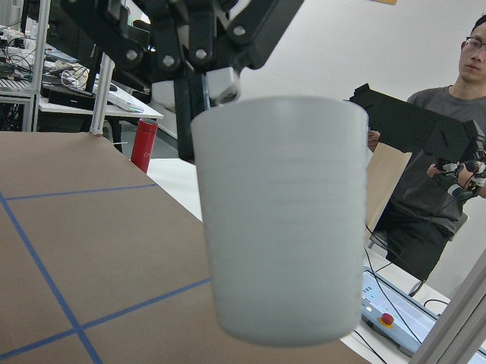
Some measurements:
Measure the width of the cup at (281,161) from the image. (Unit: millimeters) About 63 millimeters.
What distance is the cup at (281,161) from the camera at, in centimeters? About 11.8 centimeters.
